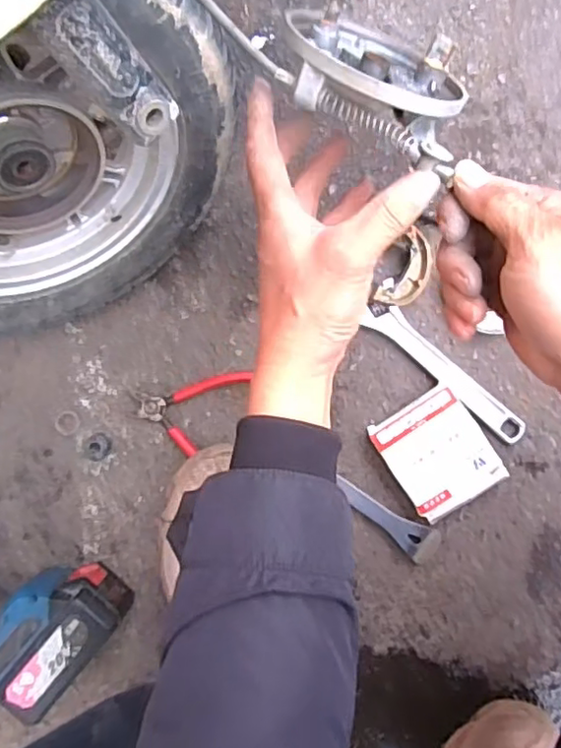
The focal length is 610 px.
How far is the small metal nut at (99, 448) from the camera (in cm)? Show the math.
Edge pixels: (98, 432), (98, 461)
Actual size: about 2.7 cm
Size in pixels = 461 - 432 = 29 px
Distance = focal length * actual size / size in pixels = 610 * 2.7 / 29 = 56.8 cm
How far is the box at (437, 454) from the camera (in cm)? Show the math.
Edge pixels: (406, 406), (468, 502)
Actual size: about 11.2 cm
Size in pixels = sqrt((468 - 406)^2 + (502 - 406)^2) = 114 px
Distance = focal length * actual size / size in pixels = 610 * 11.2 / 114 = 59.9 cm
